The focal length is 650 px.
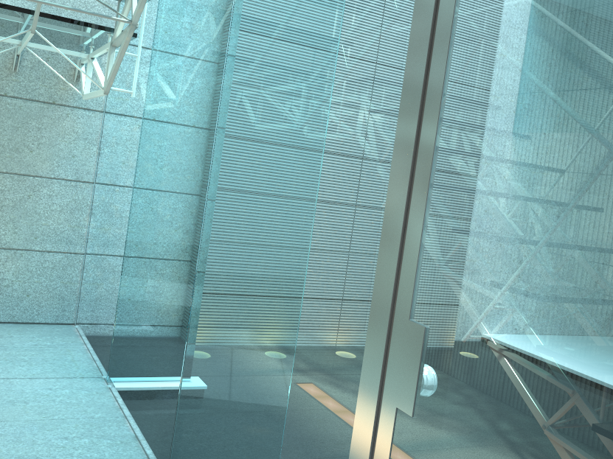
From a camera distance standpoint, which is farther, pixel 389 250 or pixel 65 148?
pixel 65 148

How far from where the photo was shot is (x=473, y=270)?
0.95 meters

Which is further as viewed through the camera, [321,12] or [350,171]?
[321,12]

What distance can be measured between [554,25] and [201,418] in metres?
1.40

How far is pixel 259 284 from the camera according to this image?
1.59 meters

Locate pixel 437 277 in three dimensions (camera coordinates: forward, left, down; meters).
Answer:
(1.02, -0.20, 0.07)

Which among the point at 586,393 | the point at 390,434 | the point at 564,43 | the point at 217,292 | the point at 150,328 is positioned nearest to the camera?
the point at 586,393

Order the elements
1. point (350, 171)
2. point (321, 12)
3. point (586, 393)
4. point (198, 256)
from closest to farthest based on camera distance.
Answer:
point (586, 393), point (350, 171), point (321, 12), point (198, 256)

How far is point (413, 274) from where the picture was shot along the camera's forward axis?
1.07 meters

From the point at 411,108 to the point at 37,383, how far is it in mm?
2257

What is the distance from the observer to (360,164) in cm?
124

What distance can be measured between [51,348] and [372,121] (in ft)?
8.39

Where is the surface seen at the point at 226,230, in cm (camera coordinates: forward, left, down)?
(181, 22, 0)

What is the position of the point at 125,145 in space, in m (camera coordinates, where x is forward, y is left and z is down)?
(3.03, 0.85, -0.39)

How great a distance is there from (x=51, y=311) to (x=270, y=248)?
2491mm

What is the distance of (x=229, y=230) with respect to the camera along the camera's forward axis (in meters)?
1.79

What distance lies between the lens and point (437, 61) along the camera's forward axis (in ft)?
3.45

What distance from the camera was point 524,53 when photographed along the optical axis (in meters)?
0.89

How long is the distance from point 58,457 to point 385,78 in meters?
1.68

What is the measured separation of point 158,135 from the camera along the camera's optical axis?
2.53 meters

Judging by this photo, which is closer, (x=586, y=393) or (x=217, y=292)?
(x=586, y=393)

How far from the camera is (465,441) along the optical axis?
0.94 meters

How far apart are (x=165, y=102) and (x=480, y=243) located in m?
1.81
